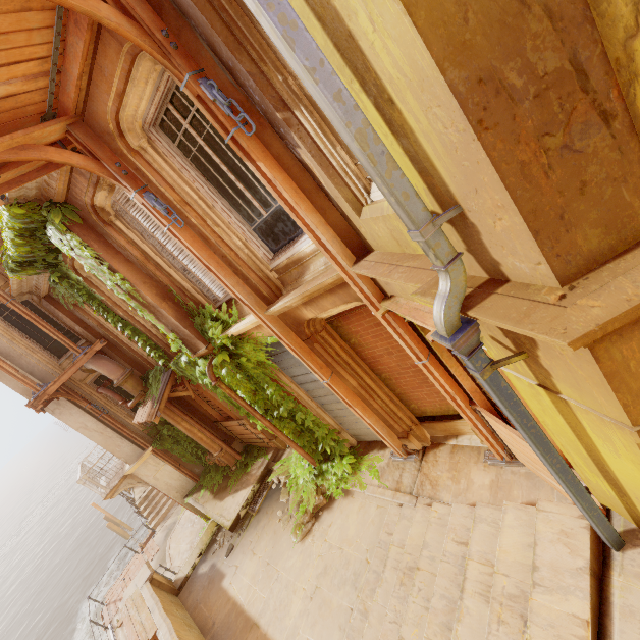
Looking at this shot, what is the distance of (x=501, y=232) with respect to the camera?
5.46 feet

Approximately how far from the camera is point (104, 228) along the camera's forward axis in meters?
6.39

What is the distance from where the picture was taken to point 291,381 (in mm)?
7994

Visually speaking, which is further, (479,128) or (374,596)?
(374,596)

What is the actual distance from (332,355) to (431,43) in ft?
17.8

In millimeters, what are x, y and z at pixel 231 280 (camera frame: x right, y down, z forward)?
(-1514, -675, 5589)

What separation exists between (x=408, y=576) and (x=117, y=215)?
818 cm

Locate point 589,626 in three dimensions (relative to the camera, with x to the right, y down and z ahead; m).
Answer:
(2.32, 2.64, 2.83)

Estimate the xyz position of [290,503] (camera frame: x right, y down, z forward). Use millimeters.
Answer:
(-781, 4923, 8767)

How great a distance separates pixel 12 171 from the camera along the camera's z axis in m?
4.36

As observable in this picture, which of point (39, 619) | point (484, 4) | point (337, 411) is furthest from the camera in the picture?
point (39, 619)

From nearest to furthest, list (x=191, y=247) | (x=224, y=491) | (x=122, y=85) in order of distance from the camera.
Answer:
(x=122, y=85) → (x=191, y=247) → (x=224, y=491)

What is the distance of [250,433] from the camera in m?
11.3

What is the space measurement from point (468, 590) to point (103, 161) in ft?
24.6

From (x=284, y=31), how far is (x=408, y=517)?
7.02 metres

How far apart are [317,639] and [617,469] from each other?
6.31m

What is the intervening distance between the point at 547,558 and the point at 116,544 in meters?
48.9

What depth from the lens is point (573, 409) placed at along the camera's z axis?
88.5 inches

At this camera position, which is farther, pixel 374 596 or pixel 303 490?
pixel 303 490

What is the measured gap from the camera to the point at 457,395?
5153 mm

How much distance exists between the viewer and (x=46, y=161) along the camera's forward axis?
14.3 feet

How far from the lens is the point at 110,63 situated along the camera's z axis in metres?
3.91

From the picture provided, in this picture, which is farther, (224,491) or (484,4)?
(224,491)
